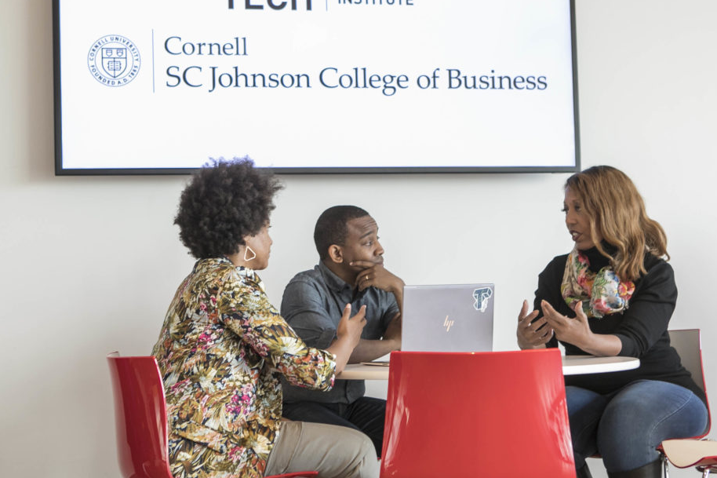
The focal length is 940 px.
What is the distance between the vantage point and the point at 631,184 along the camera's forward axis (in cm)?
289

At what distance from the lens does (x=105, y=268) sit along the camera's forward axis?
3.43 meters

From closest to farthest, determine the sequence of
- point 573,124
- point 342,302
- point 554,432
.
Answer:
point 554,432 < point 342,302 < point 573,124

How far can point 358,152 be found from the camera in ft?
11.6

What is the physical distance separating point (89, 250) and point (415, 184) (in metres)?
1.24

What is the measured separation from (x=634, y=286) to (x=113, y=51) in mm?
1977

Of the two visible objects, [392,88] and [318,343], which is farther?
[392,88]

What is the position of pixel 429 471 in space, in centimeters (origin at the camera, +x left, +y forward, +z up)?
(-16, 211, -52)

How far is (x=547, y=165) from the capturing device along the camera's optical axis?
3.61m

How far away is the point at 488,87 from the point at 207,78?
1.06m

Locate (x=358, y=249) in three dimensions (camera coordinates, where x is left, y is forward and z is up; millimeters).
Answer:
(-1, 3050, -36)

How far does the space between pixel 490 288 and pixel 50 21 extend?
1.98m

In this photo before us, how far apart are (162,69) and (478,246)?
4.45 feet

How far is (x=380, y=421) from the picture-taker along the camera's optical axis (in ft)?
9.99

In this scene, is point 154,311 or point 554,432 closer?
point 554,432

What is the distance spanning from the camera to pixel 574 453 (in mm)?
2766

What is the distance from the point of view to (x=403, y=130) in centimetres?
355

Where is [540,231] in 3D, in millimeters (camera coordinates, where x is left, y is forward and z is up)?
(-711, 3673, 31)

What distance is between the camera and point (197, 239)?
256 cm

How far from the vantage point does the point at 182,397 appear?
2.40m

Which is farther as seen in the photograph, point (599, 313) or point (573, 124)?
point (573, 124)

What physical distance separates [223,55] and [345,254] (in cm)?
94

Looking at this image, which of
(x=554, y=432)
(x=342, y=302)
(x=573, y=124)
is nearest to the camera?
(x=554, y=432)
